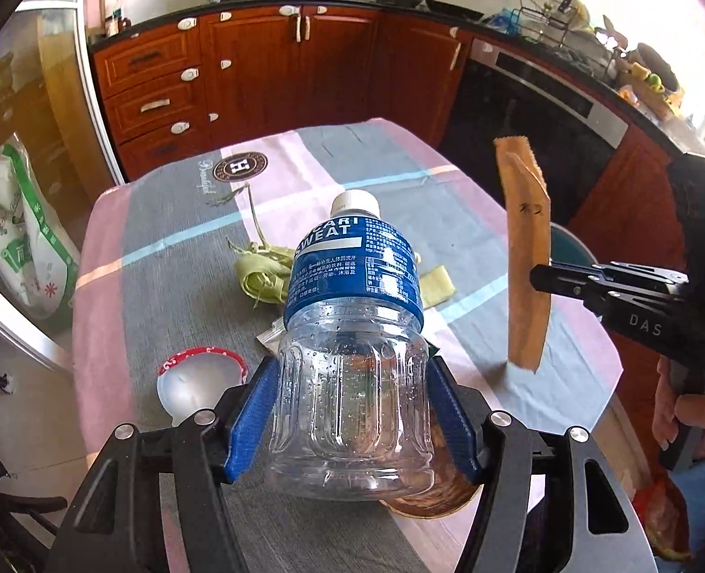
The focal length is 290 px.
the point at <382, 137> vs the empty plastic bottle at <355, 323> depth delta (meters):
0.356
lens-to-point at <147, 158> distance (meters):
0.900
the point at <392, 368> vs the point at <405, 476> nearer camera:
point at <405, 476>
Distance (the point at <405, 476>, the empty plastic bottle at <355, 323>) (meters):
0.062
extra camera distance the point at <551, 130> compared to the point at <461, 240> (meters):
0.282
